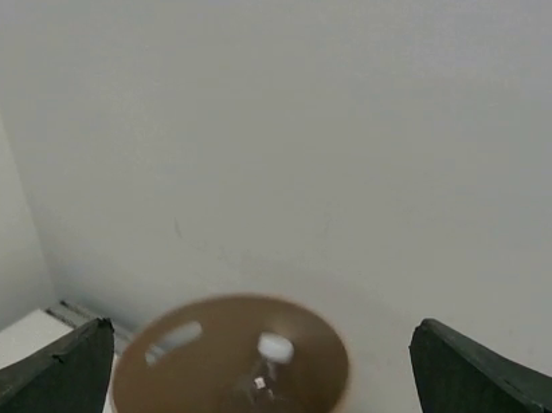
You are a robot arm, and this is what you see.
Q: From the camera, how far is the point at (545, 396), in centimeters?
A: 8.7 centimeters
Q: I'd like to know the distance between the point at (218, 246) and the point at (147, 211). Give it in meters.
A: 0.130 meters
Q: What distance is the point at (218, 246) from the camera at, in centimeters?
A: 66.6 centimeters
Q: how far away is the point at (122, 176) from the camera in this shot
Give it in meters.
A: 0.734 meters
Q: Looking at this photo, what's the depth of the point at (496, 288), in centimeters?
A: 46.3 centimeters
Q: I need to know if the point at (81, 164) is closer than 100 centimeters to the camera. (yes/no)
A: yes
